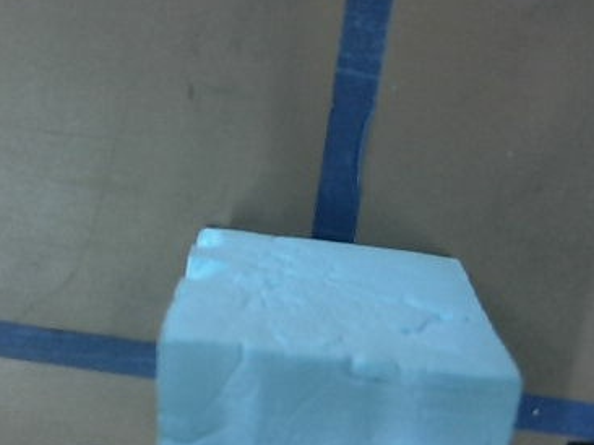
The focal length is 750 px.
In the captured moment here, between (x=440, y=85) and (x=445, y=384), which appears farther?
(x=440, y=85)

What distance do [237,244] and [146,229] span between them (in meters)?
0.025

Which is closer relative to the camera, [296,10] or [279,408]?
[279,408]

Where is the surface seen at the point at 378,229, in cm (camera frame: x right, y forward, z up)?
(1.9, 17.6, -0.2)

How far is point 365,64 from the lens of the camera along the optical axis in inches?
6.47

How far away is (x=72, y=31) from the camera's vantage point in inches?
6.46

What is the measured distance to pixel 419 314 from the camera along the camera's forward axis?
143 millimetres

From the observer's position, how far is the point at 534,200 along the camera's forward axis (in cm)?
17.3

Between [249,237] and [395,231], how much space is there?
34mm

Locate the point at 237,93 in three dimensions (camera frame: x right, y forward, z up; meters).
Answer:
(-0.013, 0.167, 0.029)

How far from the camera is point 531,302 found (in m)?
0.180

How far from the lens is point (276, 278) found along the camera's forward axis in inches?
5.97

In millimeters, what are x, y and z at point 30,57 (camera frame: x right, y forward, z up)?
(-60, 166, 37)

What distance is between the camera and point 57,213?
0.177 m

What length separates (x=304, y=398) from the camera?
125 mm

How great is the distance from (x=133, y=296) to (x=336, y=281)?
0.056 m

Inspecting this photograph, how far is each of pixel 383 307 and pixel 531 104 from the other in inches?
2.33

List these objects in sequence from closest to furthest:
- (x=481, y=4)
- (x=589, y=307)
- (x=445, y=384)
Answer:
1. (x=445, y=384)
2. (x=481, y=4)
3. (x=589, y=307)

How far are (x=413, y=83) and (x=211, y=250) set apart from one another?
58 mm

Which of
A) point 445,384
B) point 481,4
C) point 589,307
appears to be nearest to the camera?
point 445,384

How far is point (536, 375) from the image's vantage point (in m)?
0.186

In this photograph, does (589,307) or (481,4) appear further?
(589,307)
